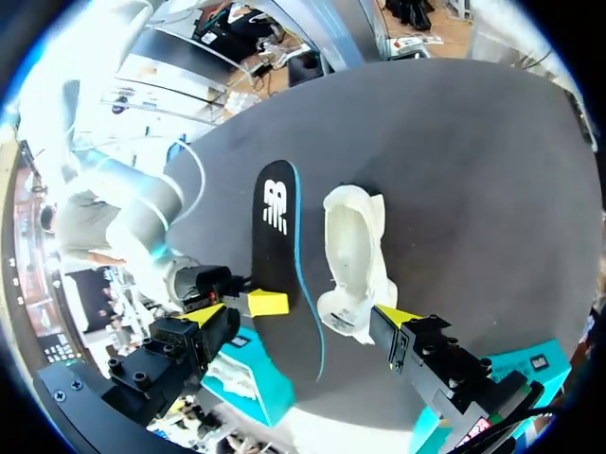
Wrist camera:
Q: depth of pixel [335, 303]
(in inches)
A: Approximately 10 in
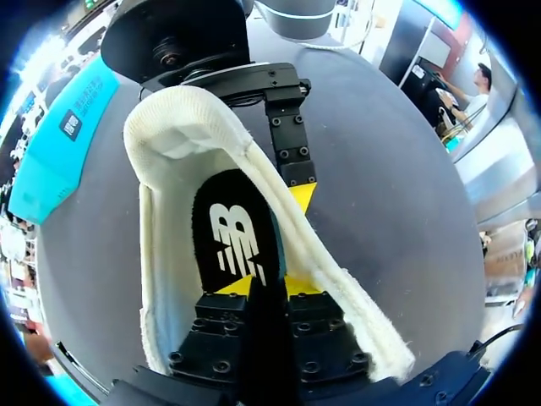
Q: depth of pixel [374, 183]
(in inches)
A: Approximately 6 in
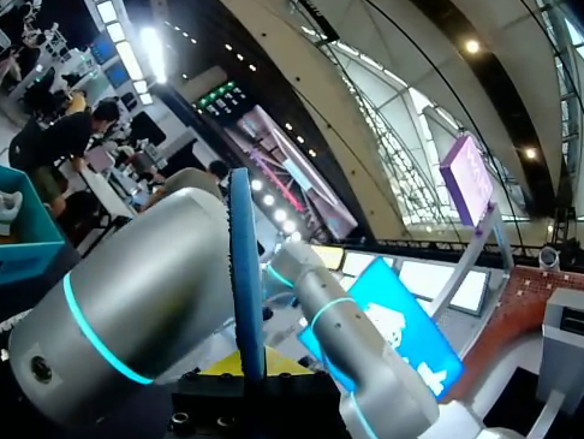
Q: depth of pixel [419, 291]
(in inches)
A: Approximately 120 in
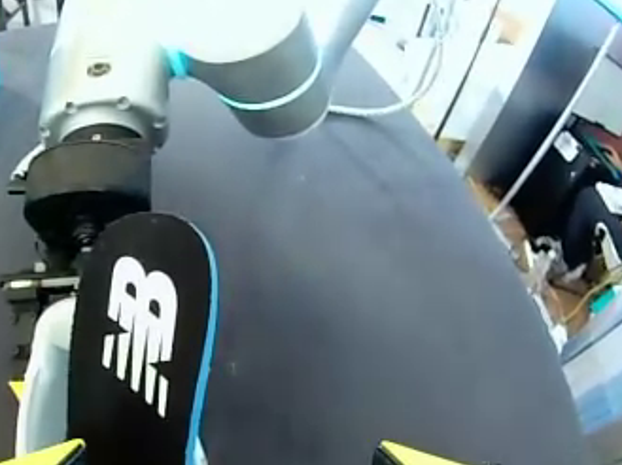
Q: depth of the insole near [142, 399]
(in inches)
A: Approximately 5 in
